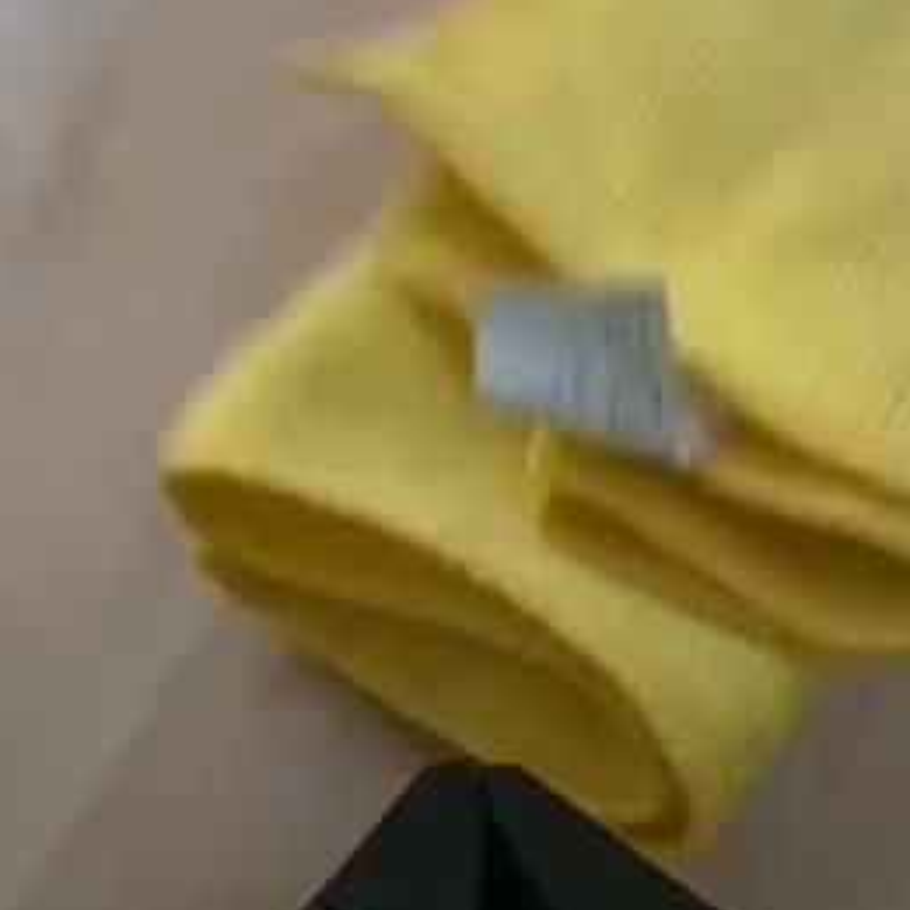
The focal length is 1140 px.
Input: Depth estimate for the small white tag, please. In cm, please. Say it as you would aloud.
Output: Eleven centimetres.
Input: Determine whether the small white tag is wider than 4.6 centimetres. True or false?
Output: False.
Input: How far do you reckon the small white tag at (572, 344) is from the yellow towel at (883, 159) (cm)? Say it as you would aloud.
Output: Four centimetres.
